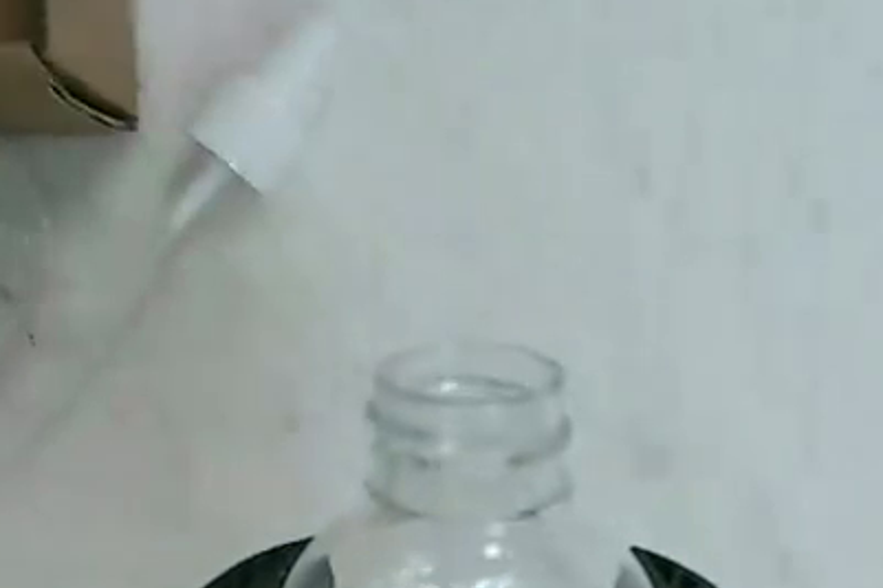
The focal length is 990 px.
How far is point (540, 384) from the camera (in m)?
0.228
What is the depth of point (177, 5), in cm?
22.2
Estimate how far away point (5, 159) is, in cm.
22.4
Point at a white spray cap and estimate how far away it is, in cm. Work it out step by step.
Position in the image: (256, 122)
Edge pixels: (229, 164), (324, 16)
Size in the image = √((324 - 229)² + (164 - 16)²) = 176 px
True size ≈ 4.0 cm
Distance = focal length × true size / size in the image = 990 × 4.0 / 176 = 22.5 cm
